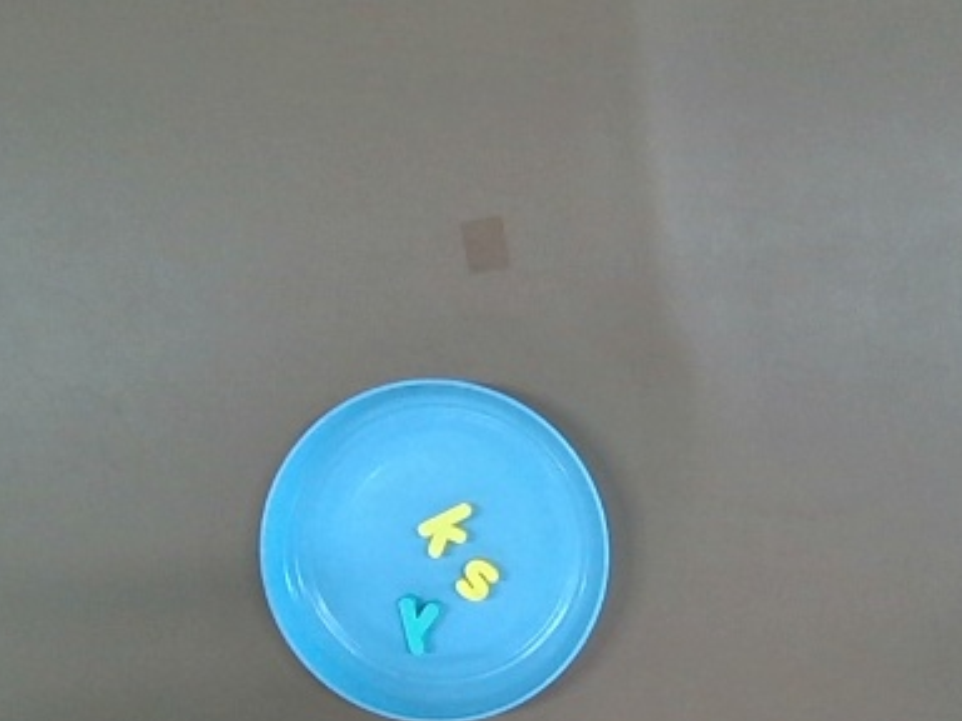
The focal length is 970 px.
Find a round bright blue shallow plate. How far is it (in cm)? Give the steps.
Position in the image: (412, 451)
Opposite edges: (261, 552), (607, 552)
Apparent size = 607 - 261 = 346 px
Real size ≈ 19.6 cm
Depth = focal length × real size / apparent size = 970 × 19.6 / 346 = 54.9 cm
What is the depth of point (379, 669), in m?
0.571
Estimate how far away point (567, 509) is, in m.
0.563
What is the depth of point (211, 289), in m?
0.558
